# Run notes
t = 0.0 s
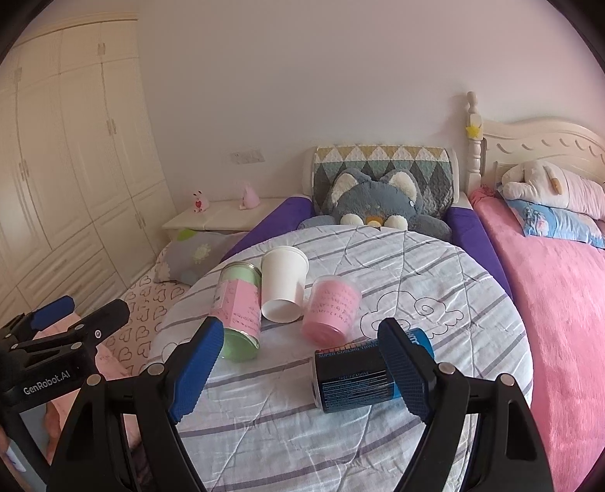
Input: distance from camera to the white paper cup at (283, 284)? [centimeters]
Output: about 30 centimeters
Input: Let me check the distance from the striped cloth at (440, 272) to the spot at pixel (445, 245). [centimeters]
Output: about 10 centimeters
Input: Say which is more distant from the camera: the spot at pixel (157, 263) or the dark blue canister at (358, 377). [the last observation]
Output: the spot at pixel (157, 263)
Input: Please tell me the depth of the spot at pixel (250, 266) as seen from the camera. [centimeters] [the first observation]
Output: about 35 centimeters
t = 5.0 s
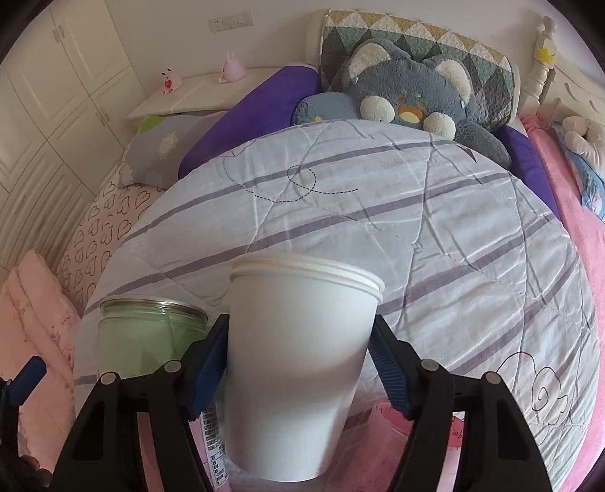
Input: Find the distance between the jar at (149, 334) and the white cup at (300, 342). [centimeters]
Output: about 7 centimeters
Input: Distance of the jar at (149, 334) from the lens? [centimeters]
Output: about 8 centimeters
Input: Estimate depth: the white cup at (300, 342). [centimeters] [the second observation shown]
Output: about 8 centimeters
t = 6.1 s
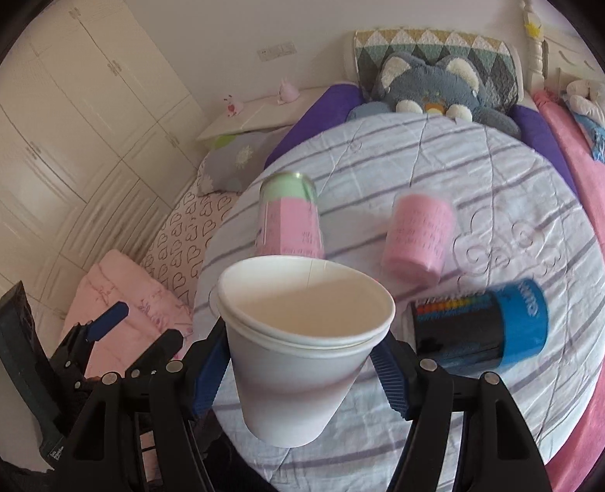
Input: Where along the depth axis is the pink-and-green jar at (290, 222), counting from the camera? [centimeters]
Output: about 21 centimeters
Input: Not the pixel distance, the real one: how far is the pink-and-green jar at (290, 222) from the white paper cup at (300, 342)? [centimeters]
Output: about 15 centimeters
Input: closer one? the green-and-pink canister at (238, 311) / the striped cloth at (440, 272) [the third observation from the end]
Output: the green-and-pink canister
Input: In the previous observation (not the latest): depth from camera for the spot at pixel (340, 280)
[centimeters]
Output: about 8 centimeters
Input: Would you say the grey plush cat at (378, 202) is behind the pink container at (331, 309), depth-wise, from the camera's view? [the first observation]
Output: yep
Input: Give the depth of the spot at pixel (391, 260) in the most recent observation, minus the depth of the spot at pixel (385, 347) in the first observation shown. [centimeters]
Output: 8 centimeters
